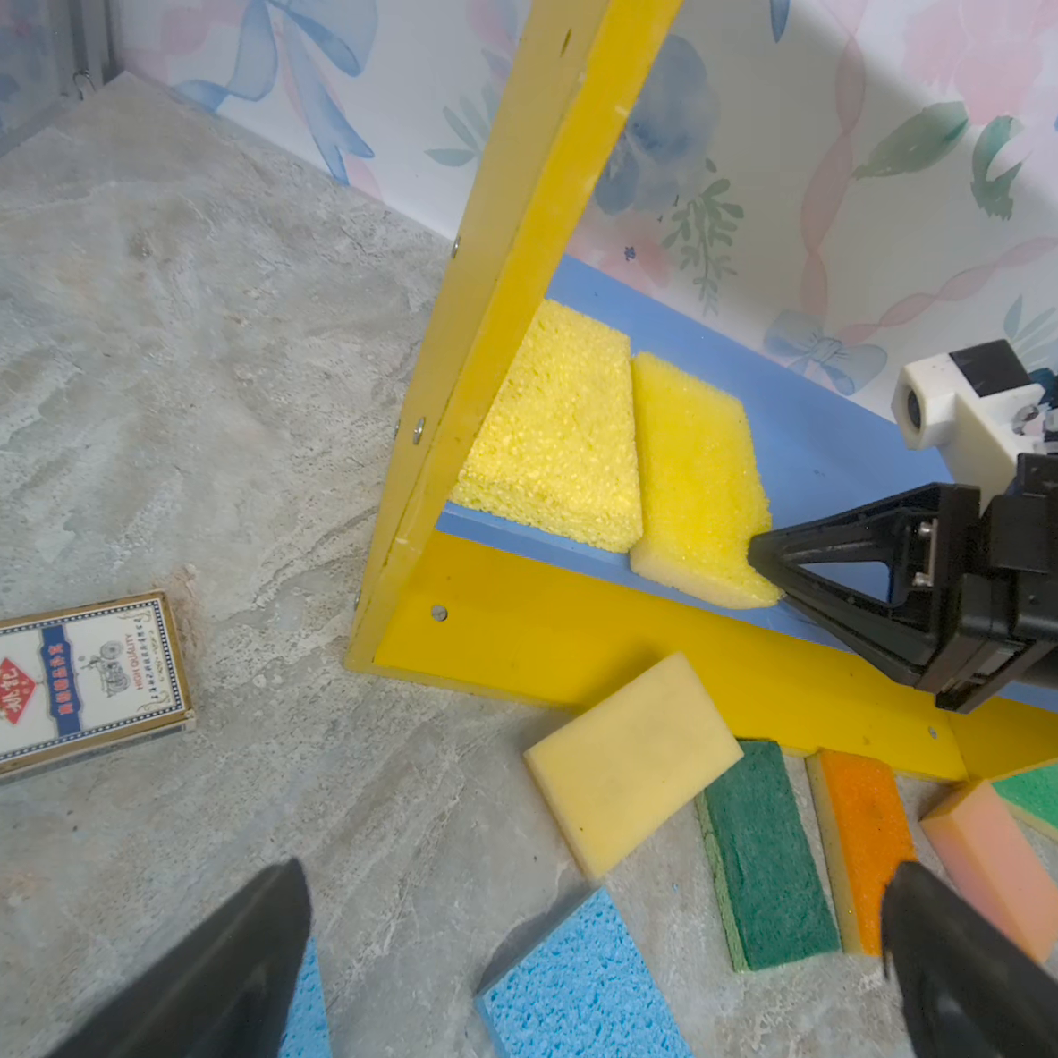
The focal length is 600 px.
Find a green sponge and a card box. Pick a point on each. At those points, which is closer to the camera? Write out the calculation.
Green sponge: pixel (1036, 799), depth ≈ 52.3 cm
Card box: pixel (38, 691), depth ≈ 23.6 cm
Compare the depths: 23.6 < 52.3
Answer: card box
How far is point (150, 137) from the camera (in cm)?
44.0
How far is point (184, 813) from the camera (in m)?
0.254
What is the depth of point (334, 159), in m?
0.538
